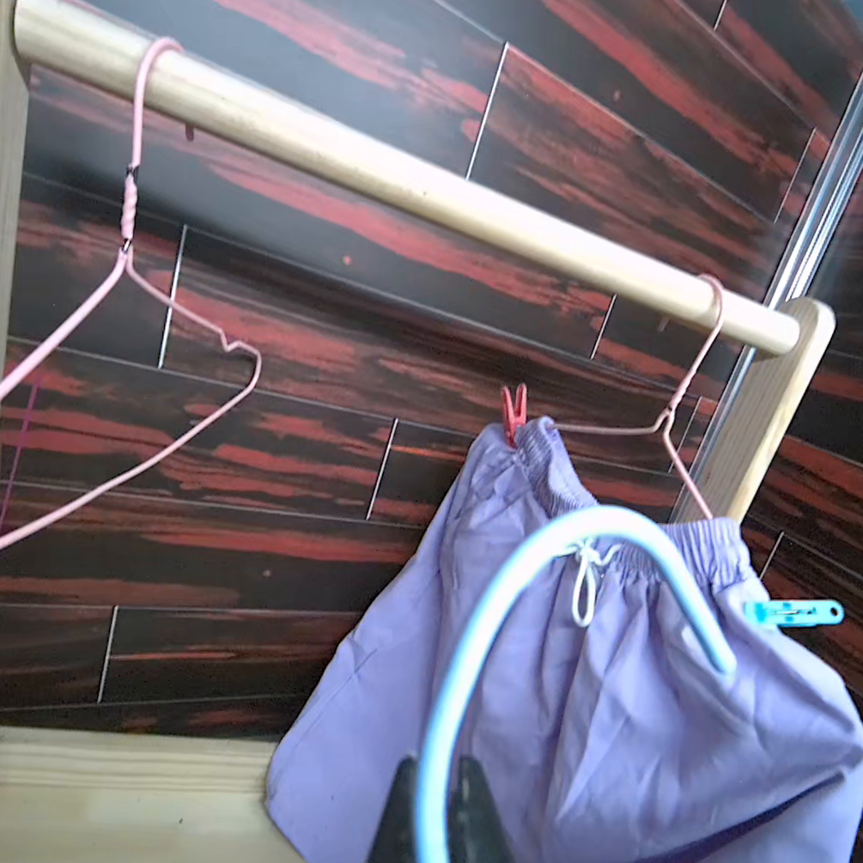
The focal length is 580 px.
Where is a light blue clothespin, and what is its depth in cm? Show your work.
Position in the image: (791, 615)
Edge pixels: (744, 613), (845, 613)
Size in pixels = 845 - 744 = 101 px
Real size ≈ 6.1 cm
Distance = focal length · real size / size in pixels = 580 · 6.1 / 101 = 35.0 cm
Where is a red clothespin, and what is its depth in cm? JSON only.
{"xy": [512, 413], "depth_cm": 54.3}
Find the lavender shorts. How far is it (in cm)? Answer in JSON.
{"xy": [610, 738], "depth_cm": 37.7}
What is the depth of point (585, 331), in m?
0.655
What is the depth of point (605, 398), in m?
0.709
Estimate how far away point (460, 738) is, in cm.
49.0
